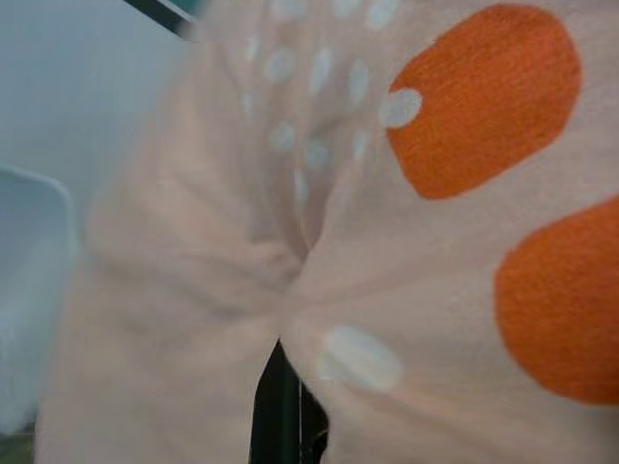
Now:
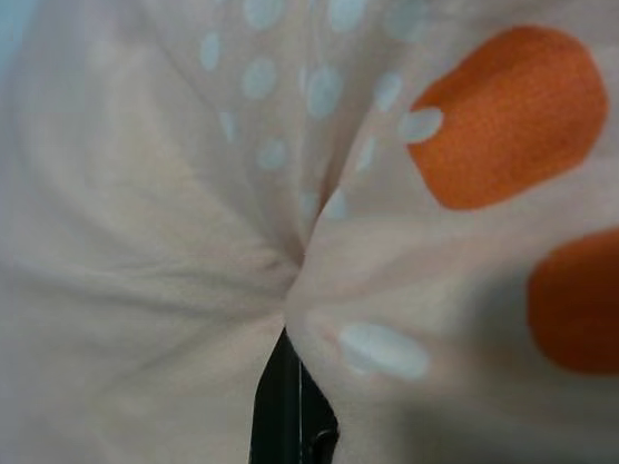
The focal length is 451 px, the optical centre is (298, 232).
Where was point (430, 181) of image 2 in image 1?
moved
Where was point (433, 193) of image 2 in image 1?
moved
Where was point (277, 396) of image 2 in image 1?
on the gripper
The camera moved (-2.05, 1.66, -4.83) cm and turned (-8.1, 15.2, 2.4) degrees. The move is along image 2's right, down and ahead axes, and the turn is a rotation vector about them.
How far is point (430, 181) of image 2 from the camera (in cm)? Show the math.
Same point in image 1: it moved, so can't triangulate
Estimated depth ≈ 6.1 cm
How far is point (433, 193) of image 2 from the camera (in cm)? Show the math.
Same point in image 1: it moved, so can't triangulate
Estimated depth ≈ 6.1 cm
